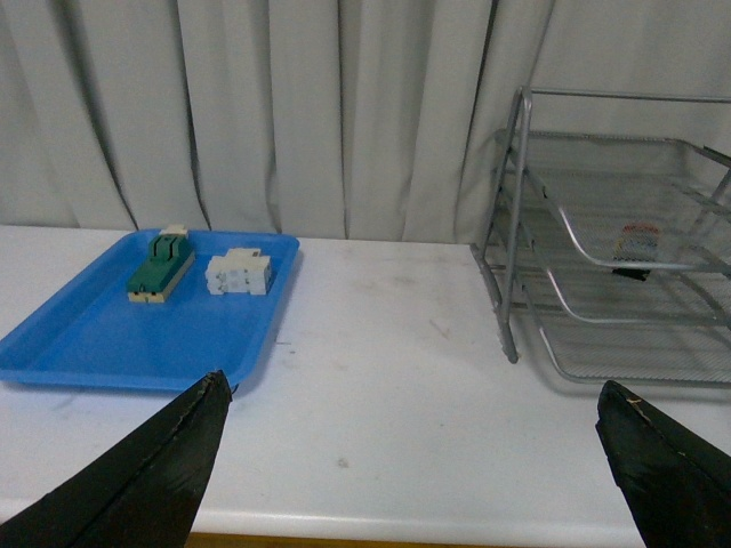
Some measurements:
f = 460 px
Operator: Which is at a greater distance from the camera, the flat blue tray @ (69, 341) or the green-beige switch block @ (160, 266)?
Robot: the green-beige switch block
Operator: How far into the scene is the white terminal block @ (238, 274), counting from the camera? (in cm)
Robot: 59.2 cm
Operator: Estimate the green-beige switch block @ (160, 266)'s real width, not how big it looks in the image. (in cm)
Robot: 5.4 cm
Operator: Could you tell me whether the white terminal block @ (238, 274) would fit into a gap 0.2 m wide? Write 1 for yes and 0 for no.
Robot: 1
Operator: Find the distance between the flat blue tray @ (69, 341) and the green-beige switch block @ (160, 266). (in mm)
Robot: 141 mm
